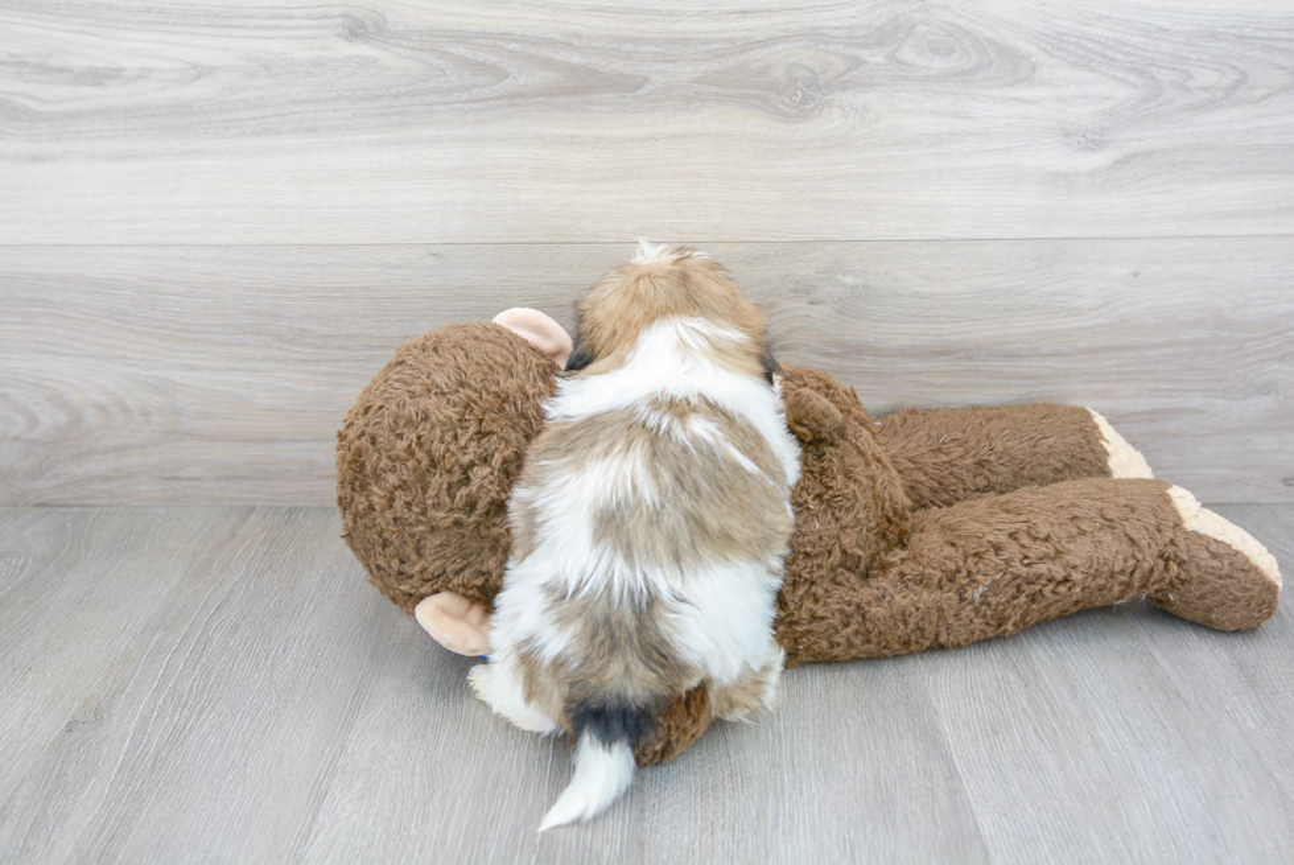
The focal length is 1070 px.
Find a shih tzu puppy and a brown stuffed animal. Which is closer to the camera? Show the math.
Shih tzu puppy: pixel (645, 523), depth ≈ 47.1 cm
Brown stuffed animal: pixel (858, 509), depth ≈ 54.0 cm
Comparison: 47.1 < 54.0
Answer: shih tzu puppy
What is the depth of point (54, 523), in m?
0.717
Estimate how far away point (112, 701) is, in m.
0.554
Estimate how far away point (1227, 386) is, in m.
0.666
